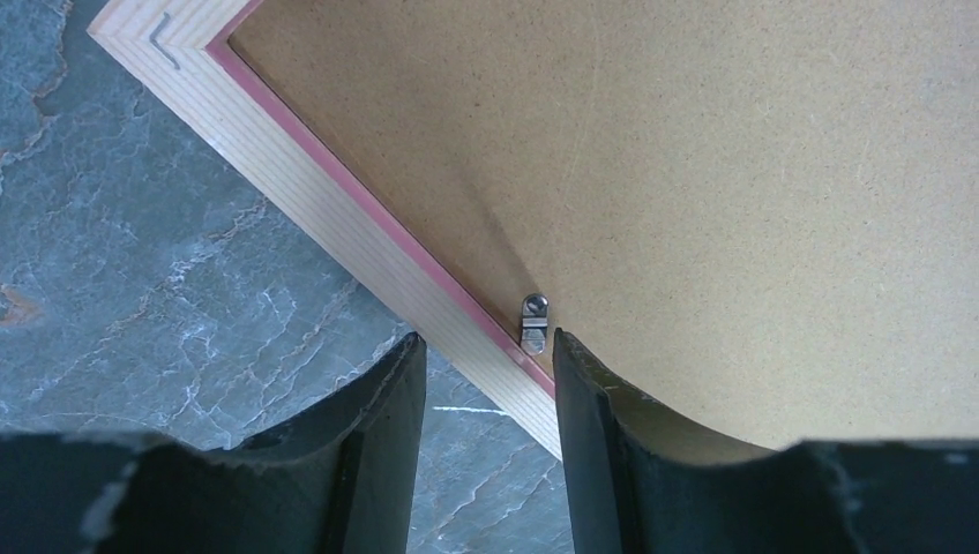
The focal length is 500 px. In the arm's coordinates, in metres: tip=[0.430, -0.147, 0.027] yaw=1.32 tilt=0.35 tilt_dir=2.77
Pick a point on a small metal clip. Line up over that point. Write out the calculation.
Small metal clip: pixel (535, 302)
Spot straight below the gripper: (490, 336)
Gap right in the image ≈ 0.013 m
Gap up in the image ≈ 0.011 m
Image right, in the arm's axes = (cos(yaw), sin(yaw)) = (cos(1.32), sin(1.32)) = (0.248, 0.969)
Image up, in the arm's axes = (-sin(yaw), cos(yaw)) = (-0.969, 0.248)
Move = gap right * image right + gap up * image up = 0.013 * (0.248, 0.969) + 0.011 * (-0.969, 0.248) = (-0.007, 0.015) m
Target = tip + move = (0.430, -0.147) + (-0.007, 0.015) = (0.423, -0.132) m
Length of the move = sqrt((-0.007)^2 + 0.015^2) = 0.017 m
Lined up to begin with (within 0.02 m)? 0.017 < 0.02, so yes
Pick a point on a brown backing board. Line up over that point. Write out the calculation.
Brown backing board: pixel (685, 164)
Spot straight below the gripper: (490, 336)
Gap right in the image ≈ 0.051 m
Gap up in the image ≈ 0.052 m
Image right, in the arm's axes = (cos(yaw), sin(yaw)) = (cos(1.32), sin(1.32)) = (0.248, 0.969)
Image up, in the arm's axes = (-sin(yaw), cos(yaw)) = (-0.969, 0.248)
Move = gap right * image right + gap up * image up = 0.051 * (0.248, 0.969) + 0.052 * (-0.969, 0.248) = (-0.038, 0.062) m
Target = tip + move = (0.430, -0.147) + (-0.038, 0.062) = (0.392, -0.085) m
Length of the move = sqrt((-0.038)^2 + 0.062^2) = 0.073 m
Lined up to begin with (within 0.02 m)? 0.073 >= 0.02, so no
